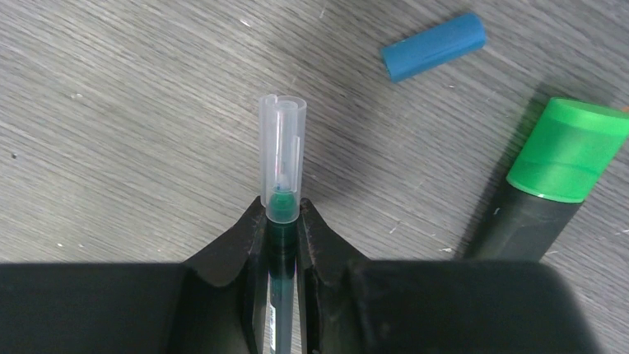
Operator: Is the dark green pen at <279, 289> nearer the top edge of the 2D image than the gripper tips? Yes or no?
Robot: No.
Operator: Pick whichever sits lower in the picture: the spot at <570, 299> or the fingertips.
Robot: The spot at <570, 299>.
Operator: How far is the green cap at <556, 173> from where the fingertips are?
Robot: Approximately 10.1 cm.
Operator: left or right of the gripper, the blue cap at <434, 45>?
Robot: Right.
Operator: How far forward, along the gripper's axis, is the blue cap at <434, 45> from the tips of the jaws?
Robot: Approximately 1.9 cm.
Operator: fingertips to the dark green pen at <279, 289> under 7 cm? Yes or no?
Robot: Yes.
